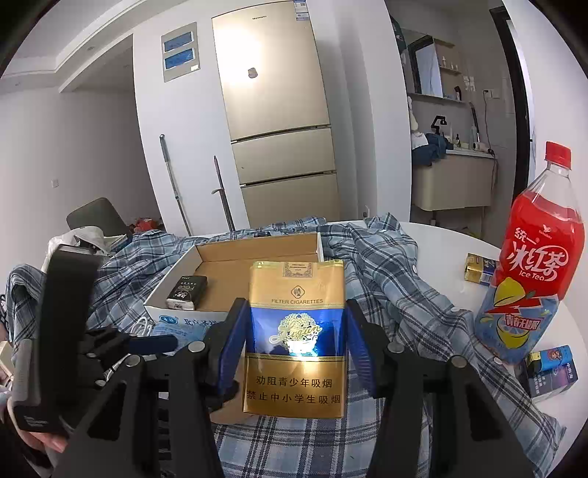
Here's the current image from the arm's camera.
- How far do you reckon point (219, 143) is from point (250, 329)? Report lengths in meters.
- 1.70 meters
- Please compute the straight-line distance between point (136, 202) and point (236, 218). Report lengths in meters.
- 2.12 meters
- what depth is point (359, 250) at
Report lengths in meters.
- 0.33 meters
